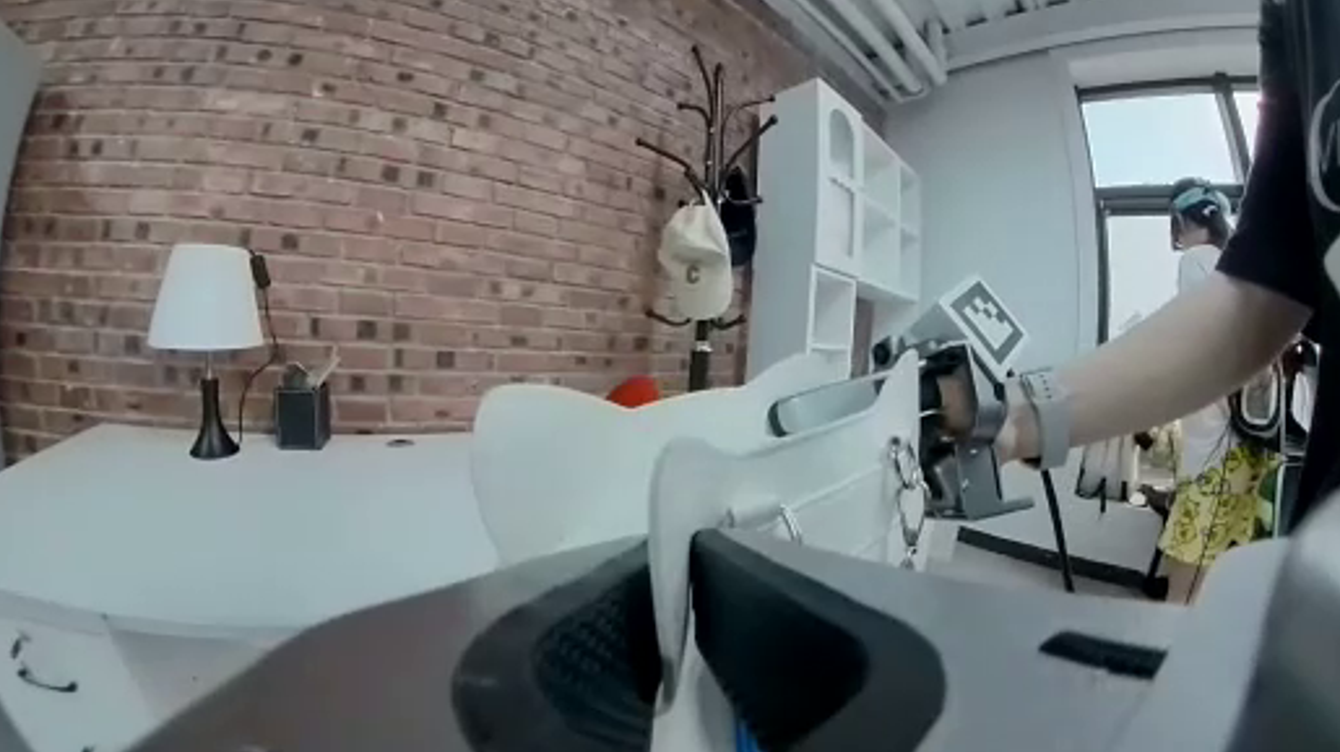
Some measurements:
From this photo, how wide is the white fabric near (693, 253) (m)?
I'd say 0.161 metres.
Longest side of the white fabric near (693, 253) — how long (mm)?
I'd guess 263 millimetres.
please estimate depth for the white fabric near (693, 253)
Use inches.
34.6 inches from the camera.
